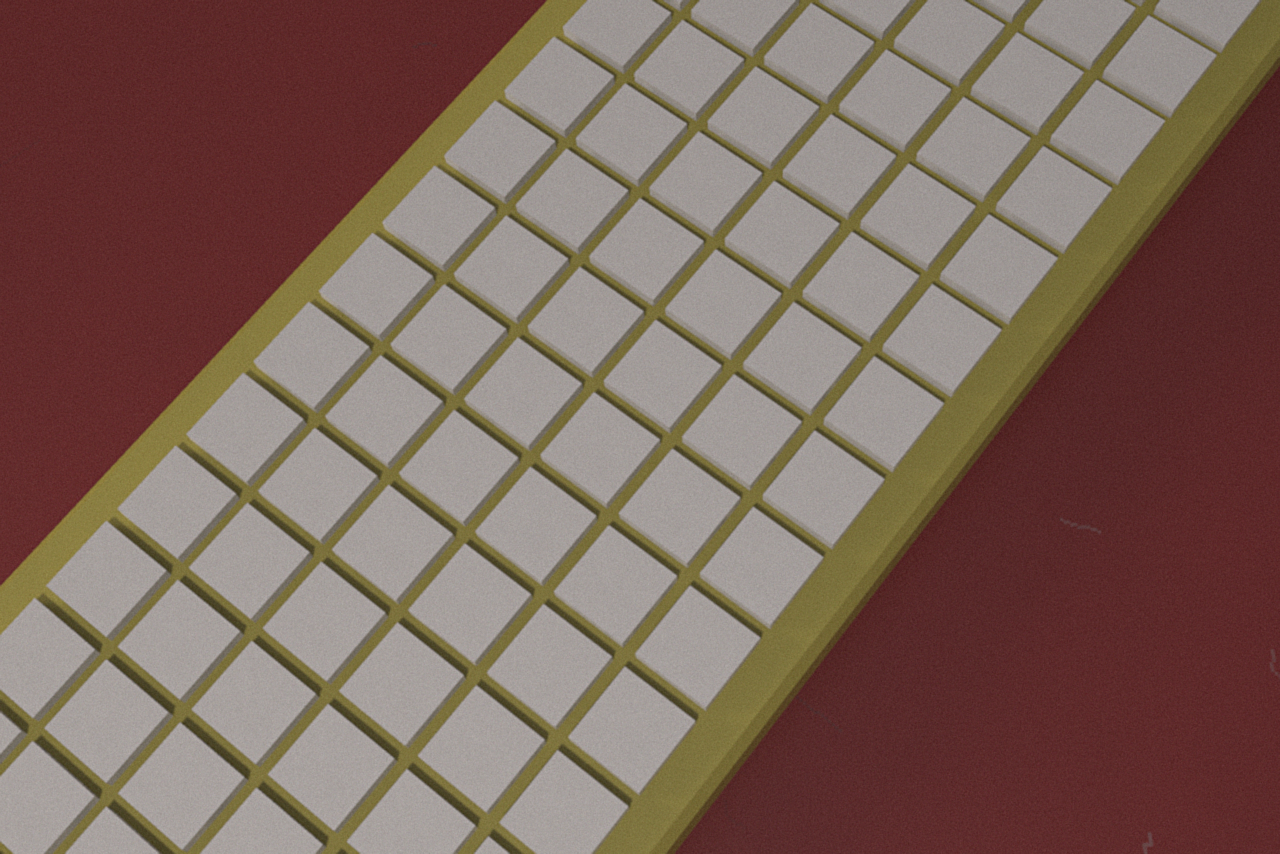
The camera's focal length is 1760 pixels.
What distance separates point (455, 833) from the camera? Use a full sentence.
From the lens, point (455, 833) is about 306 mm away.
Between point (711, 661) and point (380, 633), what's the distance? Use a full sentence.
The distance separating point (711, 661) and point (380, 633) is roughly 61 mm.
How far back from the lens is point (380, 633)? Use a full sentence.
Relative to the camera, point (380, 633) sits at a depth of 323 mm.
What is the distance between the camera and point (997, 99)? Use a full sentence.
The z-distance from the camera to point (997, 99) is 353 mm.
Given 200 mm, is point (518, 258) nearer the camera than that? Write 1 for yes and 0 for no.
0
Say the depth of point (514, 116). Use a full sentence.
From where the picture was taken, point (514, 116) is about 358 mm away.
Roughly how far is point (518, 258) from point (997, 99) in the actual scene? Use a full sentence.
The distance from point (518, 258) to point (997, 99) is 101 mm.
